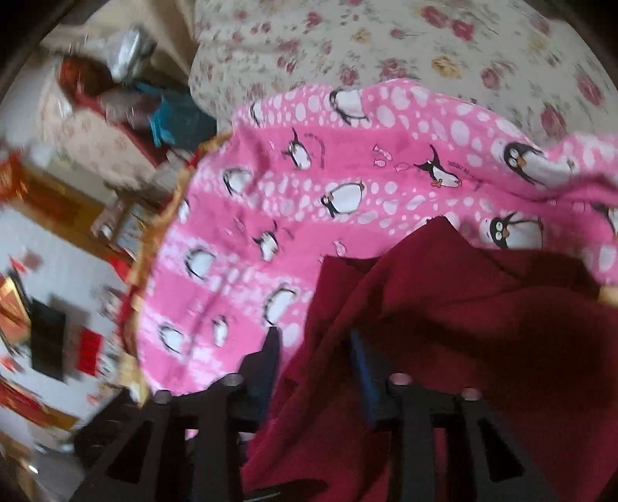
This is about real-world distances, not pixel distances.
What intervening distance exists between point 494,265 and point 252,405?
0.147 m

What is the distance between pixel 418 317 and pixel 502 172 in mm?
130

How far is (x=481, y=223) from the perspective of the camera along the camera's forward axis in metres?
0.153

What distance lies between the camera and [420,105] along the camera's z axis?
0.472 feet

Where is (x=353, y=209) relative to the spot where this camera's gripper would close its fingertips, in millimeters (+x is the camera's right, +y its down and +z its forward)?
(45, -107, 121)

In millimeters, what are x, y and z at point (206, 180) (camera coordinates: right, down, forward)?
(-174, -156, 347)

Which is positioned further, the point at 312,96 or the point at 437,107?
the point at 312,96

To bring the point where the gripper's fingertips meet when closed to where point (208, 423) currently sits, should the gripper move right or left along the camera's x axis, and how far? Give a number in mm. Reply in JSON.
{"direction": "left", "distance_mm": 31}

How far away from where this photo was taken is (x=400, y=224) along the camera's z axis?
20.7cm

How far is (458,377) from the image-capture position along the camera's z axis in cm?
10.1

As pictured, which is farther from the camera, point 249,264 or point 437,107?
point 249,264

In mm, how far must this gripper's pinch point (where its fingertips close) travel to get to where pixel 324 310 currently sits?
29

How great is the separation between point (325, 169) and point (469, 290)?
23.5 cm

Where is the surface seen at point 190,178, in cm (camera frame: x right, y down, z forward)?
(-23.0, -18.1, 38.5)

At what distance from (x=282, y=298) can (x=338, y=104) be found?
0.221 meters

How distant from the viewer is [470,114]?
0.111 meters

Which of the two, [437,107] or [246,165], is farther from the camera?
[246,165]

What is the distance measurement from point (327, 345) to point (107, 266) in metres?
1.891

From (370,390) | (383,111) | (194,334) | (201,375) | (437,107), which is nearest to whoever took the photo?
(370,390)

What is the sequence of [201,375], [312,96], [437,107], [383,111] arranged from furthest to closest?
1. [201,375]
2. [312,96]
3. [383,111]
4. [437,107]

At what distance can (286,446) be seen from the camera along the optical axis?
96mm

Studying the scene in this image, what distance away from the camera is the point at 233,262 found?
339mm

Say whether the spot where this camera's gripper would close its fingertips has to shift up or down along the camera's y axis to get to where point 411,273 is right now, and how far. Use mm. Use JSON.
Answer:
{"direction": "up", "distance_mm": 37}

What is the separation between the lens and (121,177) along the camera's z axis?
1.003 metres

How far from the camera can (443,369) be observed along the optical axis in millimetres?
106

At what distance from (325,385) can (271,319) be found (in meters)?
0.135

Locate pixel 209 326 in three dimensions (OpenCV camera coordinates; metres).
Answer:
(-0.155, 0.080, 0.332)
